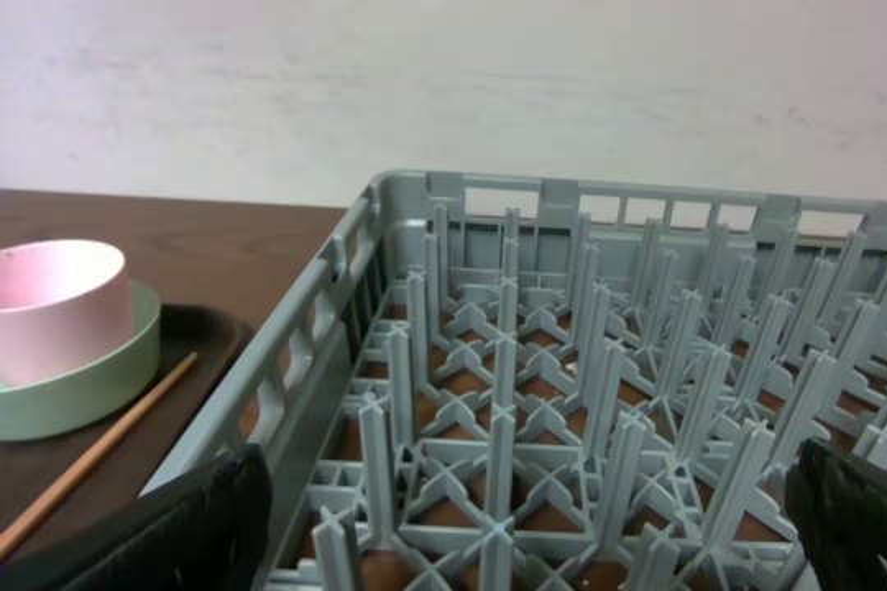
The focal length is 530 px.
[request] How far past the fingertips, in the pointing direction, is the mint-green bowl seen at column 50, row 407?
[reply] 6 in
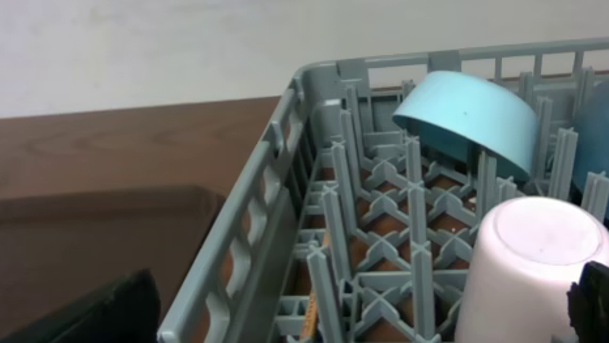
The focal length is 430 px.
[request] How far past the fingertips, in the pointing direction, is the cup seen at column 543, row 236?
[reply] 3 in
